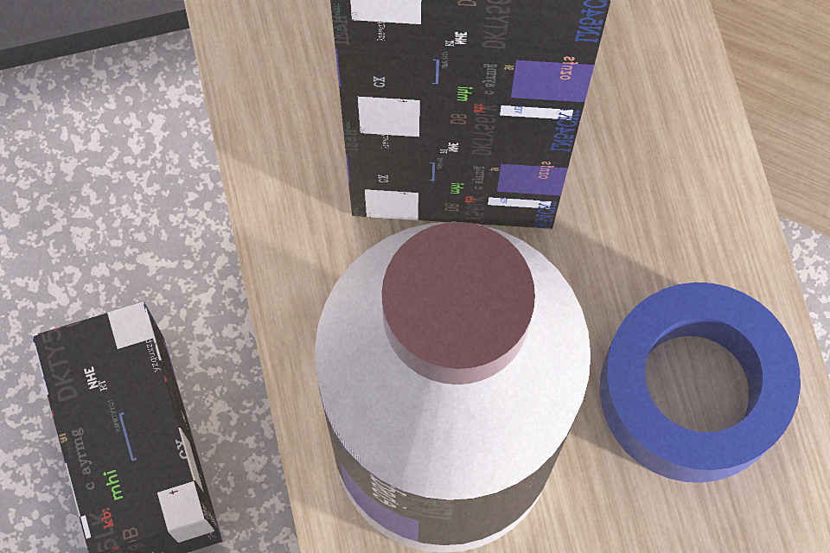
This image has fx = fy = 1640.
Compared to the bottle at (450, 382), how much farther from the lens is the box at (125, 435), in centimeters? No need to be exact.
50 cm
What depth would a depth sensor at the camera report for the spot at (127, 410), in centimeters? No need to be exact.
83 cm
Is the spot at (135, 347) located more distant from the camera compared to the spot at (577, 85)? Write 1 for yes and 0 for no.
1
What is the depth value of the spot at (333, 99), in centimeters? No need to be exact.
49 cm
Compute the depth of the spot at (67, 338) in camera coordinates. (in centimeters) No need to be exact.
84 cm
